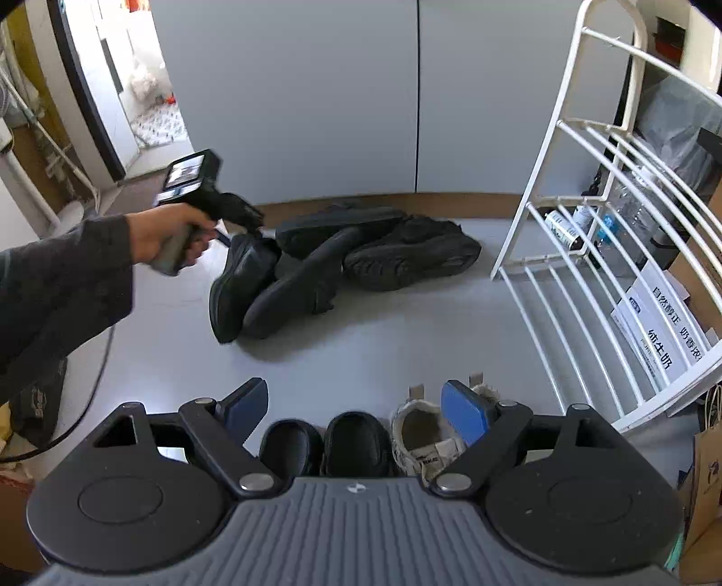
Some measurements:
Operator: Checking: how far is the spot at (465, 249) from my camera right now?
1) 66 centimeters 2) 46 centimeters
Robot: 1
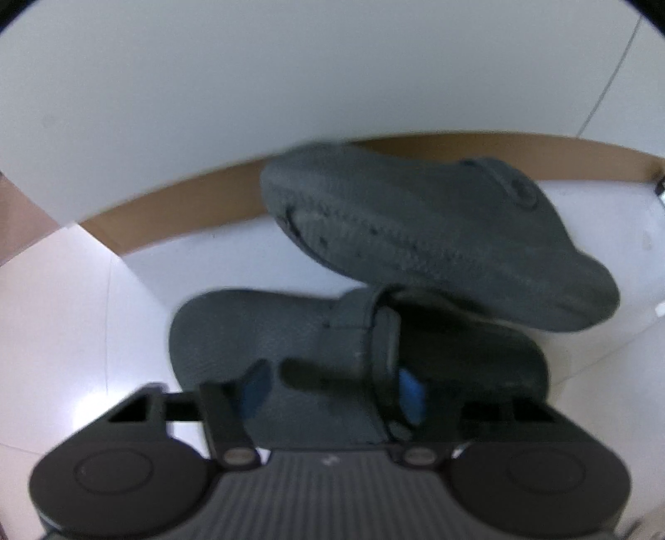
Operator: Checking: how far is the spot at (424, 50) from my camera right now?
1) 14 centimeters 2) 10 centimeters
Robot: 1
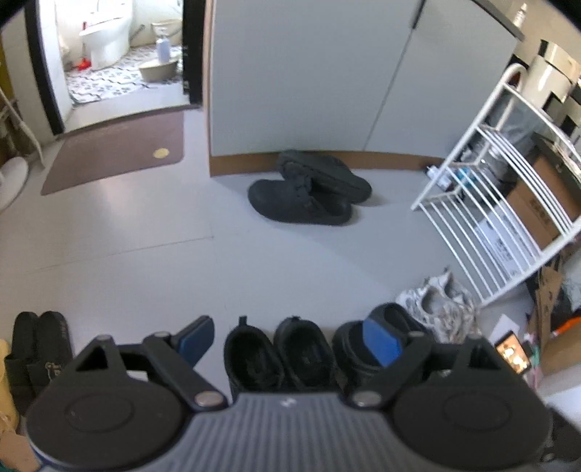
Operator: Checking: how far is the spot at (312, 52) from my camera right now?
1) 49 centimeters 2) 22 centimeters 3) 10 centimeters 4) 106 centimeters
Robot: 1
